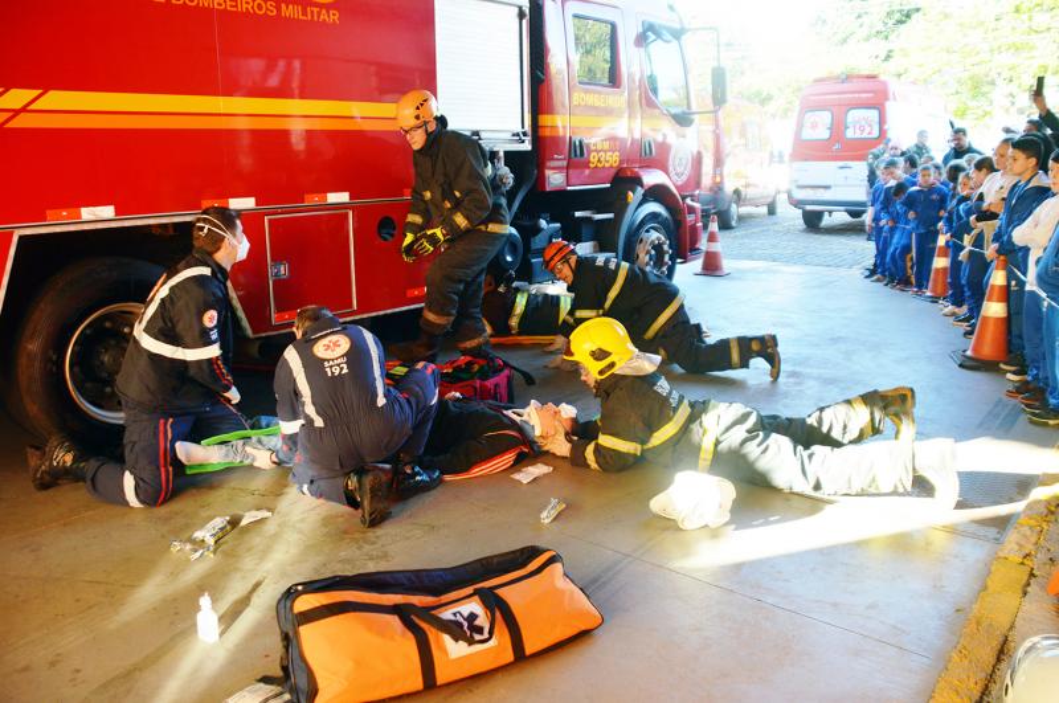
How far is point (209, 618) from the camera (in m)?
3.186
